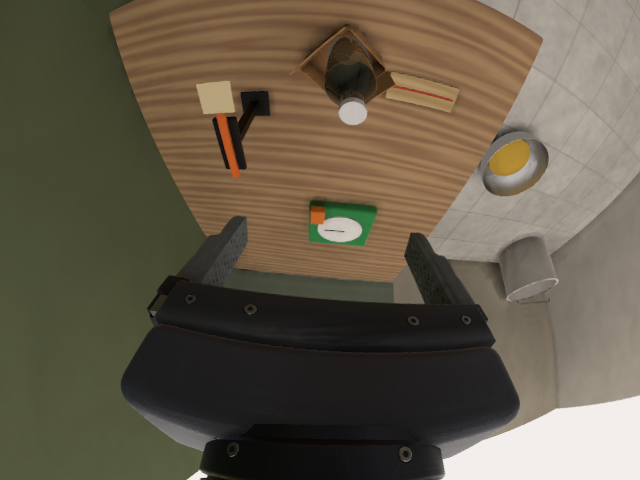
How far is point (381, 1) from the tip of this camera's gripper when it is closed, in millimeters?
627

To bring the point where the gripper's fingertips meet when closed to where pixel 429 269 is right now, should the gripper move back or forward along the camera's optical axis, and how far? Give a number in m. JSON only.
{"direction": "back", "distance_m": 0.040}

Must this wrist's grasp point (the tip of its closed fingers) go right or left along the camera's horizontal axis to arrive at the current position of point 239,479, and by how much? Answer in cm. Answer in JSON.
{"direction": "left", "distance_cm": 2.0}

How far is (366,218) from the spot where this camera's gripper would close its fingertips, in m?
0.93

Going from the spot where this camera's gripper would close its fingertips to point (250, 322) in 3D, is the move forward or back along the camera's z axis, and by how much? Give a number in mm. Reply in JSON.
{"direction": "back", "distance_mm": 99}

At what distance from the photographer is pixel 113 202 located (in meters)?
0.66

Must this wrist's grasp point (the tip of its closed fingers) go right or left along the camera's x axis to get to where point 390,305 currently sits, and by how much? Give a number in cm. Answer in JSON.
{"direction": "right", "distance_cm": 1.8}

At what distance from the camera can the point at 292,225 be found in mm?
1243

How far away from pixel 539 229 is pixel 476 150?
2.59 metres

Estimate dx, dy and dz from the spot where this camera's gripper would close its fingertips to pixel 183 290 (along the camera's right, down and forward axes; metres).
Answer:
(-0.052, 0.019, -0.091)

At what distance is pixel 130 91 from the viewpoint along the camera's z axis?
0.60m

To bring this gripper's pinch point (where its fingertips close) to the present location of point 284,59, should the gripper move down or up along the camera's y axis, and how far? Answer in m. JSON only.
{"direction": "up", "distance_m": 0.493}

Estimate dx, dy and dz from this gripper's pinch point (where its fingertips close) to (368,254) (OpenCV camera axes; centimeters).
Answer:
(28.7, 9.0, 128.9)

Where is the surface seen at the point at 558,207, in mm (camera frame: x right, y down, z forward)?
(2662, -363, 1786)

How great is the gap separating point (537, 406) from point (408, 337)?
4.08 m

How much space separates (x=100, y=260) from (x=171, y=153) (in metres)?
0.51

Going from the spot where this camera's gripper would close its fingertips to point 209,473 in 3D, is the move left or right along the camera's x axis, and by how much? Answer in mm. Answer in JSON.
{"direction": "left", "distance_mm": 29}

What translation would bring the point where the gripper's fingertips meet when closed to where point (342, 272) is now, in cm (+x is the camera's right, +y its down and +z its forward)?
(15.3, 23.1, 154.0)

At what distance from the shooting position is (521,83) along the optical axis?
1.511ft

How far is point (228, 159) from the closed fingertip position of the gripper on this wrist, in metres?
0.50
